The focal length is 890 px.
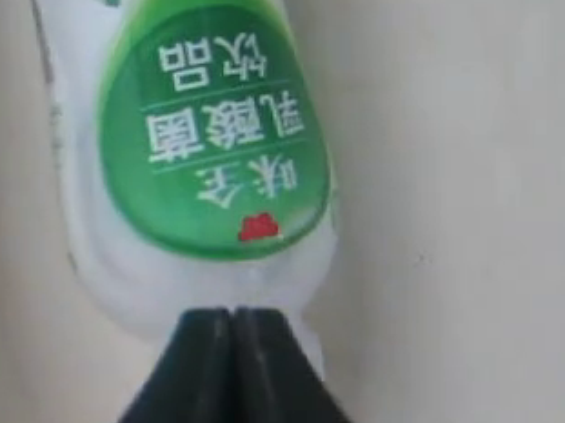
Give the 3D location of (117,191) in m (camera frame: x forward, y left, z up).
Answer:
(0.179, 0.033, 0.004)

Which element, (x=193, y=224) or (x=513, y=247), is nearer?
(x=193, y=224)

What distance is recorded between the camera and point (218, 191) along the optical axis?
17.8 centimetres

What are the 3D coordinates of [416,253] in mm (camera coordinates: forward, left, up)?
(233, -34, -10)

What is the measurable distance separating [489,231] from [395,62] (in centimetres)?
4.9

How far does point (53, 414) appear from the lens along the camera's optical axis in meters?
0.26

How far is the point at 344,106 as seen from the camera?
0.761 ft

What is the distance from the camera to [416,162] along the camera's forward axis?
231mm

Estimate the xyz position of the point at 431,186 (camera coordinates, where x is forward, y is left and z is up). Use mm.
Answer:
(231, -38, 7)

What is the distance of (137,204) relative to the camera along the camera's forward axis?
7.02 inches

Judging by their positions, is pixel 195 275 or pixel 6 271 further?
pixel 6 271

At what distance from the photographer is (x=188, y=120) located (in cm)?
17.7

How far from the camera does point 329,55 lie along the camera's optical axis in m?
0.23

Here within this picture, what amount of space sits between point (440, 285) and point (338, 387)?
38mm

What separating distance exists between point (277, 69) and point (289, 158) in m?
0.02

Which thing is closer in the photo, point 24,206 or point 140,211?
point 140,211

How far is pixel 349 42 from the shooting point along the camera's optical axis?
230mm

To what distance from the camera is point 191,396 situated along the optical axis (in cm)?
9.3

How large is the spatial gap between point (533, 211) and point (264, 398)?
0.15 metres

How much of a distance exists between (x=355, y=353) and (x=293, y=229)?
0.07 metres

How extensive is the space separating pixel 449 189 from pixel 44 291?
0.12 m
